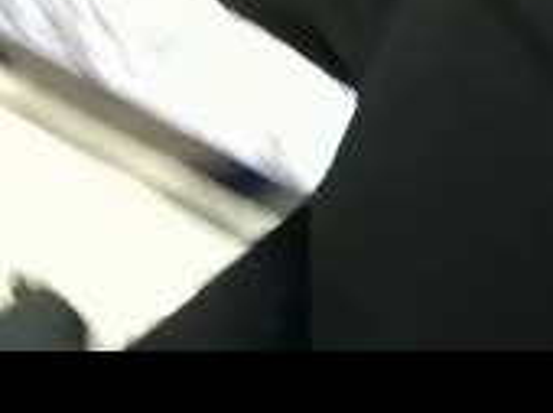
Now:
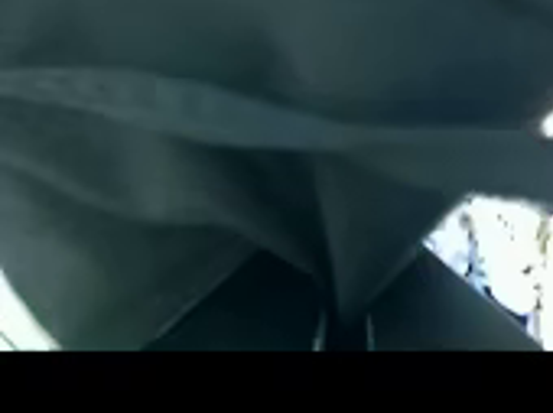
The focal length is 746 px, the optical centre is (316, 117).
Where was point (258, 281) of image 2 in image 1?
on the gripper
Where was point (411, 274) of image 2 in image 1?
on the gripper
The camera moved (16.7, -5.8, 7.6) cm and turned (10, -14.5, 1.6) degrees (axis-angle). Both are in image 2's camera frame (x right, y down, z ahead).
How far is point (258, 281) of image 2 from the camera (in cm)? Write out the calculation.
Match in image 1: it moves with the camera, so can't triangulate
Estimated depth ≈ 12.0 cm
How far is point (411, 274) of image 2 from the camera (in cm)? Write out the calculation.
Match in image 1: it moves with the camera, so can't triangulate
Estimated depth ≈ 12.3 cm
